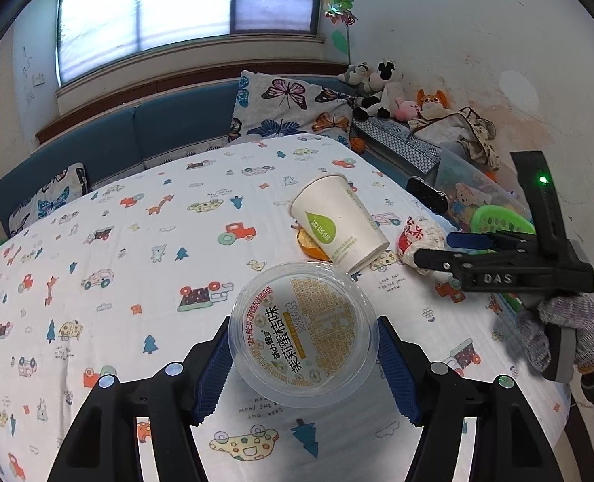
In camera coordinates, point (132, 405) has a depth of 5 cm.
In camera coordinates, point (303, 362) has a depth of 10 cm.
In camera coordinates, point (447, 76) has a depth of 82 cm.
